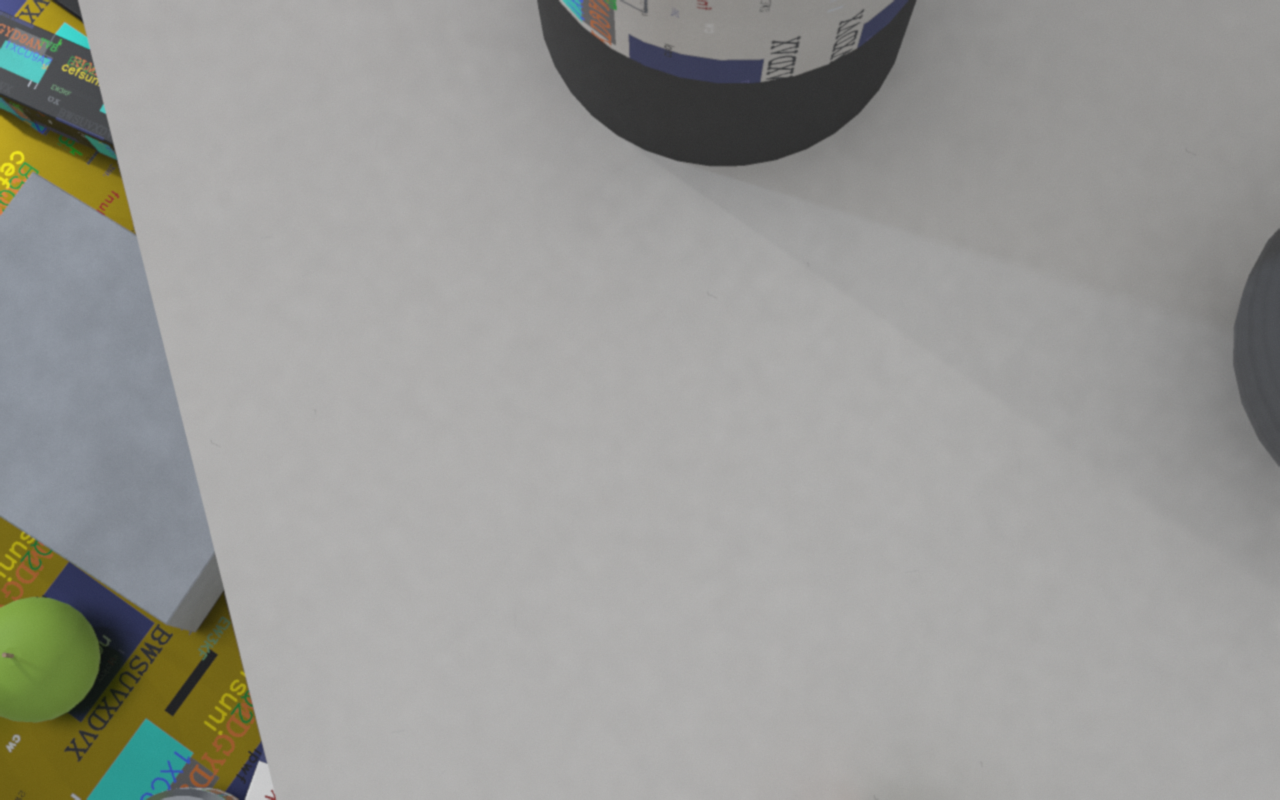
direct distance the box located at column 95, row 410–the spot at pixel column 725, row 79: 697 mm
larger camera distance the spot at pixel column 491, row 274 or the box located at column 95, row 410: the box located at column 95, row 410
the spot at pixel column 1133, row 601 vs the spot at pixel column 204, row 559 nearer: the spot at pixel column 1133, row 601
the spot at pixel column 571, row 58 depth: 297 mm
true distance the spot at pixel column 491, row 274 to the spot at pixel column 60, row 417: 651 mm
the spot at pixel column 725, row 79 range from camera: 272 mm
